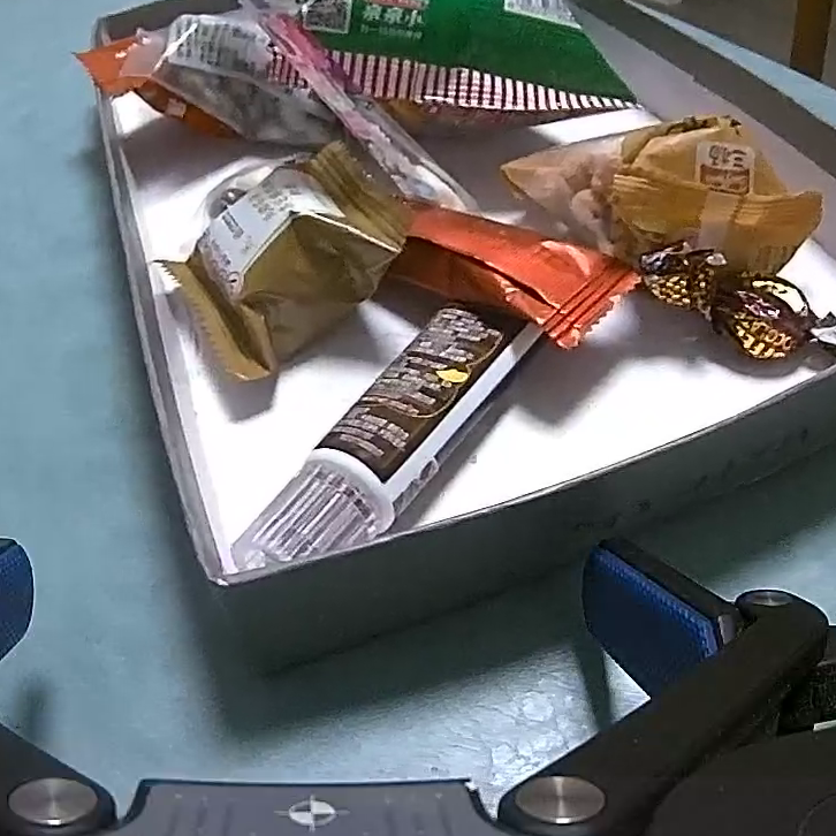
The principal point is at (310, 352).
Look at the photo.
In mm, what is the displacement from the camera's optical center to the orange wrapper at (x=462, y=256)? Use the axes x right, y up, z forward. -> [34, 20, 196]
